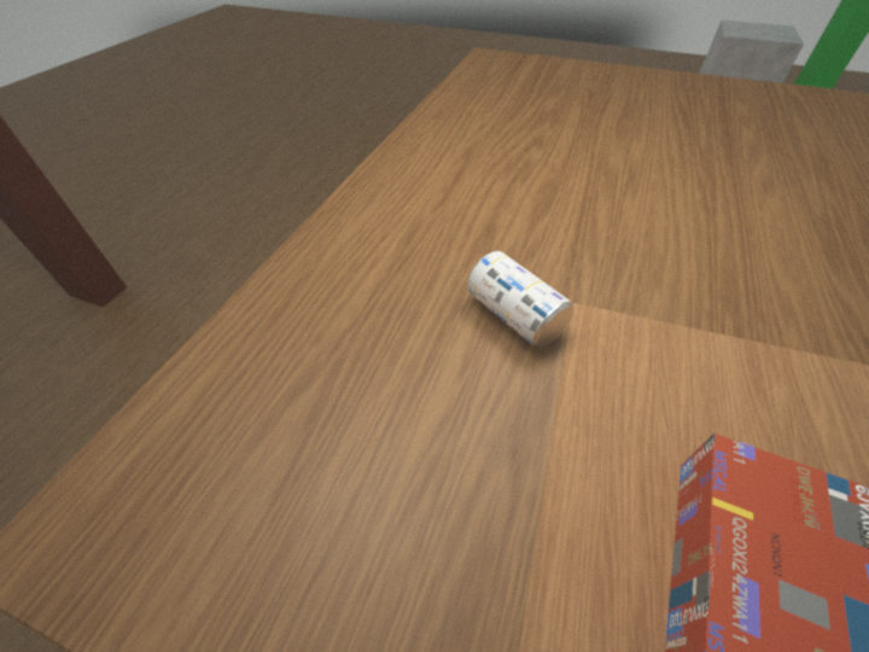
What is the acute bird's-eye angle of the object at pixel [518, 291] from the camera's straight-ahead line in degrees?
38
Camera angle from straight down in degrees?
41
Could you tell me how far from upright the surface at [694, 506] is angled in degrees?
0
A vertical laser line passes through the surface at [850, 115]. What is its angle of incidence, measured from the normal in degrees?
0
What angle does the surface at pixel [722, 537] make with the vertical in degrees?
90
